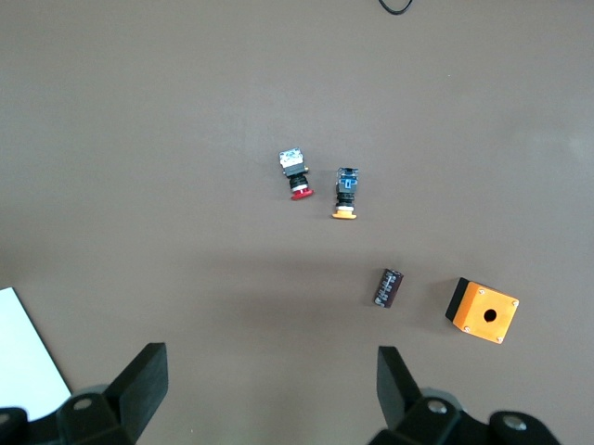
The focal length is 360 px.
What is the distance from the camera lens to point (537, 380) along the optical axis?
0.65 meters

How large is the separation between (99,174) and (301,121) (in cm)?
34.4

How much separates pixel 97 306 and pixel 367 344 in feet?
1.55

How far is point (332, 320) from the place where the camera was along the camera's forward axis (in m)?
0.62

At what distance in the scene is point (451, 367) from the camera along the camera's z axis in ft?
2.10

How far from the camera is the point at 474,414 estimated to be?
2.132 feet

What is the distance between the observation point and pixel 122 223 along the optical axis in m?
0.60

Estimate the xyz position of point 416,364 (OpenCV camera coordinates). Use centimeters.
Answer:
(20.9, 25.2, 63.7)

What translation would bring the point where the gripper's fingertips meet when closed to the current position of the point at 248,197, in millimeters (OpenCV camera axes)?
(-74, -105, 436)

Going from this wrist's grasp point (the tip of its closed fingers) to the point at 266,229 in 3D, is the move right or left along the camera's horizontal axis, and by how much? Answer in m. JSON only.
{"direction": "left", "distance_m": 0.044}

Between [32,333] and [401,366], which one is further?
[32,333]

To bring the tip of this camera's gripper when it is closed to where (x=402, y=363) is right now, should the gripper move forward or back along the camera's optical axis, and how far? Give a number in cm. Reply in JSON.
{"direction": "back", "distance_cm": 3.5}

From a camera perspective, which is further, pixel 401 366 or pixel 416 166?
pixel 416 166

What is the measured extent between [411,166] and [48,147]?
599 millimetres

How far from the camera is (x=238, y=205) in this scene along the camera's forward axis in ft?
1.97

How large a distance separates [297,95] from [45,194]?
1.468 feet

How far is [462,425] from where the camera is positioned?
10.2 cm

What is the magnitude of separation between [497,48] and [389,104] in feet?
0.65

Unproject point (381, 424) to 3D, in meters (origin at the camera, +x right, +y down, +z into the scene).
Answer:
(0.150, 0.365, 0.649)

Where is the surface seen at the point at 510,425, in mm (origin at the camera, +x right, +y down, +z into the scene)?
(56, 54, 95)

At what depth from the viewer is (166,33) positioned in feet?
1.86

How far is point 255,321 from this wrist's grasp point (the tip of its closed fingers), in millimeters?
476

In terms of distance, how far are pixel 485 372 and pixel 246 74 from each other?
664 mm

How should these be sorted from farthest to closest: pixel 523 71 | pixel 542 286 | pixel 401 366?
1. pixel 542 286
2. pixel 523 71
3. pixel 401 366

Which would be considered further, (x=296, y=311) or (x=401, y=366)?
(x=296, y=311)

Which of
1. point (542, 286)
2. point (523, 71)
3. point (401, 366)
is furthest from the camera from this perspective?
point (542, 286)

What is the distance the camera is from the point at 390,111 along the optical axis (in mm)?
589
